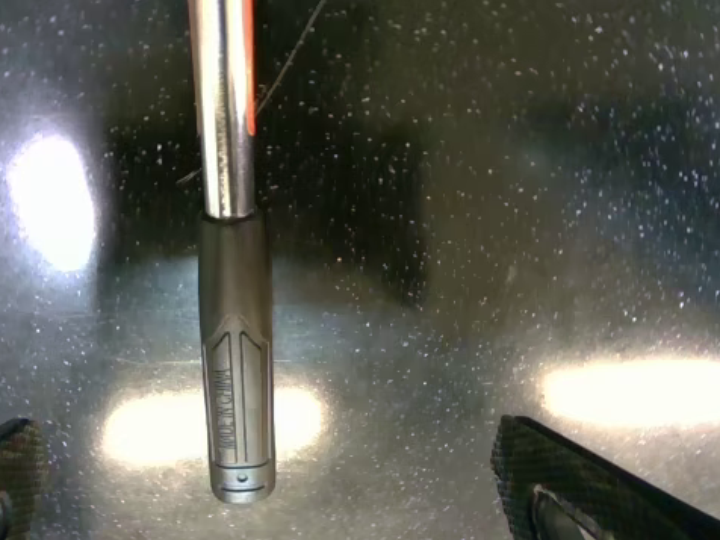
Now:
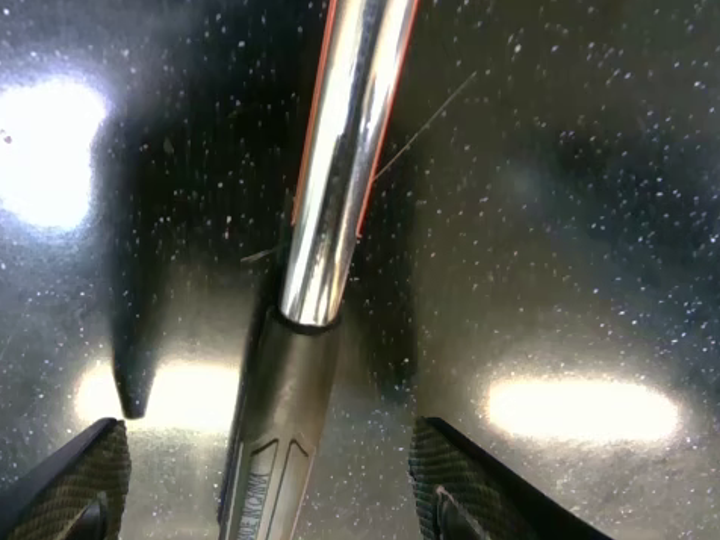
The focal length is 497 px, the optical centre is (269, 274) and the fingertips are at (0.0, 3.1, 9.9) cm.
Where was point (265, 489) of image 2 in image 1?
[230, 385]
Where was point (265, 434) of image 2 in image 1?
[218, 330]
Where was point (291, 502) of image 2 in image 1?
[259, 397]
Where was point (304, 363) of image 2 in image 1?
[234, 250]
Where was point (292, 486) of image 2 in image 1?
[255, 383]
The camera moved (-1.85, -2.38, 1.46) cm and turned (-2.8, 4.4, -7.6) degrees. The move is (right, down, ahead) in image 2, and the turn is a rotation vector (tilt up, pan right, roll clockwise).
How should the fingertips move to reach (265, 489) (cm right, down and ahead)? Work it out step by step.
Same point in image 1: (230, 385)
Lens distortion: small
Corrected for the turn = (230, 385) rotated by (2.8, -4.4, 7.6) degrees = (179, 352)
Shift in y = 352 - 489 = -137 px
Pixels from centre = 352 - 274 = 78 px
Depth = (focal length * move down - pixels from centre * move ahead) / shift = (497 * (-2.38) - 78 * 1.46) / (-137) = (-1182.86 - 113.88) / (-137) = -1296.74 / (-137) = 9.5 cm
Right of the camera = (x - centre x) * depth / focal length = (265 - 269) * 9.5 / 497 = -0.1 cm
Down from the camera = (y - centre y) * depth / focal length = (489 - 274) * 9.5 / 497 = 4.1 cm
From the fingertips = (right, down, depth) - fingertips = (-0.1, 4.1, 9.5) - (0.0, 3.1, 9.9) = (-0.1, 1.0, -0.4) cm
Is that point where the fingertips would close? yes
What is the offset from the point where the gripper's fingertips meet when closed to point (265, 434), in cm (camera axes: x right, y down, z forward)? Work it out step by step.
Same point in image 1: (218, 330)
Lens distortion: small
Corrected for the turn = (218, 330) rotated by (2.8, -4.4, 7.6) degrees = (174, 296)
Shift in y = 296 - 434 = -138 px
Pixels from centre = 296 - 274 = 22 px
Depth = (focal length * move down - pixels from centre * move ahead) / shift = (497 * (-2.38) - 22 * 1.46) / (-138) = (-1182.86 - 32.12) / (-138) = -1214.98 / (-138) = 8.8 cm
Right of the camera = (x - centre x) * depth / focal length = (265 - 269) * 8.8 / 497 = -0.1 cm
Down from the camera = (y - centre y) * depth / focal length = (434 - 274) * 8.8 / 497 = 2.8 cm
From the fingertips = (right, down, depth) - fingertips = (-0.1, 2.8, 8.8) - (0.0, 3.1, 9.9) = (-0.1, -0.3, -1.1) cm
Is that point where the fingertips would close? yes
